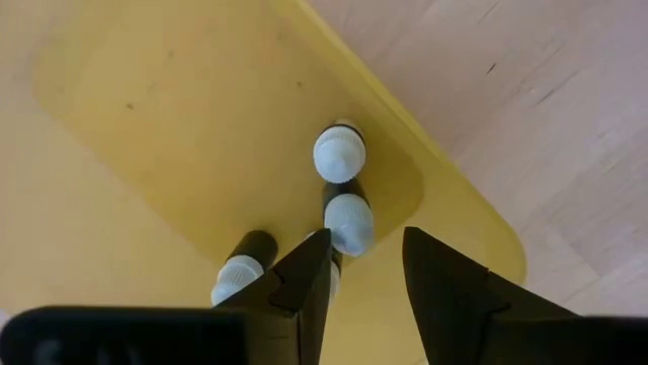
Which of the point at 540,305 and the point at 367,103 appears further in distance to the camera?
the point at 367,103

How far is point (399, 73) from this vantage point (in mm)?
130

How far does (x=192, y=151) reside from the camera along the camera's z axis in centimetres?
14.4

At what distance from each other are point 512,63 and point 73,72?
0.592 ft

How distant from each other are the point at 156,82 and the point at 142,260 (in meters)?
0.087

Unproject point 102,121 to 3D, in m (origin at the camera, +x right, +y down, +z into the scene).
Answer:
(-0.099, -0.029, 0.144)

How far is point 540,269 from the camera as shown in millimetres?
148

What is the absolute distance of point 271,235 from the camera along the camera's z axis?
0.153 m

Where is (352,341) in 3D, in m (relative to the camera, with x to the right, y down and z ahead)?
(0.013, 0.079, 0.167)

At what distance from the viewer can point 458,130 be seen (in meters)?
0.134

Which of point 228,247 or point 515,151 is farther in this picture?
point 228,247

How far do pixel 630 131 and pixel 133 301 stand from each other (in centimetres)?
24.1

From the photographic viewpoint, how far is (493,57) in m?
0.126

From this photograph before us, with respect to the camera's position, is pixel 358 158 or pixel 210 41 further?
pixel 210 41

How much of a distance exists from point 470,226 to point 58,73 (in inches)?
7.52

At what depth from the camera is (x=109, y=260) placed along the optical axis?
0.541ft

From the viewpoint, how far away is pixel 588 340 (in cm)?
4.0
